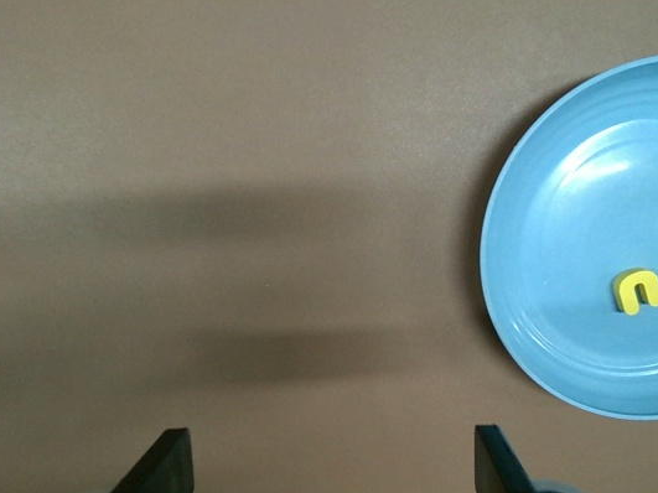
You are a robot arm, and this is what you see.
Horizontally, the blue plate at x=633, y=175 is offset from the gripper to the right.
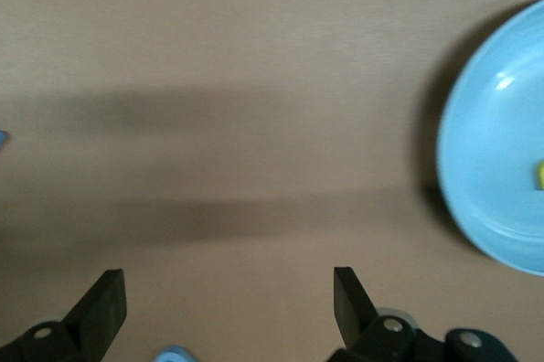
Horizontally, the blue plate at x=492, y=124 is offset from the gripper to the right.
